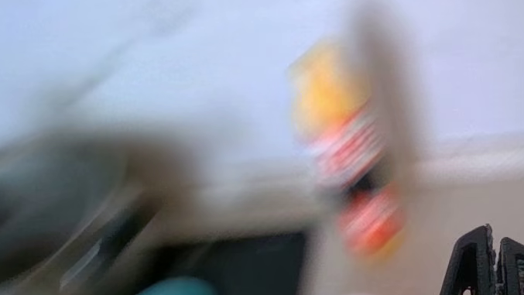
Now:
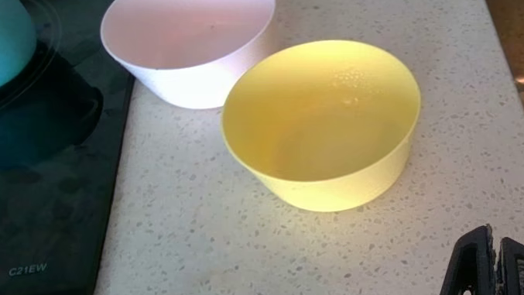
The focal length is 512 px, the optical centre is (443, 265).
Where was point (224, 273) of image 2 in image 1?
out of view
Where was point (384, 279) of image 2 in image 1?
out of view
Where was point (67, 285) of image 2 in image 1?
out of view
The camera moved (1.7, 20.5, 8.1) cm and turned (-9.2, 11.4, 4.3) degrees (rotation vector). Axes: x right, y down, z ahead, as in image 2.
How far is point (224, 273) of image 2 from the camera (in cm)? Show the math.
Same point in image 1: out of view, so can't triangulate
Depth by eye ≈ 30.3 cm
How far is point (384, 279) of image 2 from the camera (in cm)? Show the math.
Same point in image 1: out of view, so can't triangulate
Depth by eye ≈ 29.9 cm
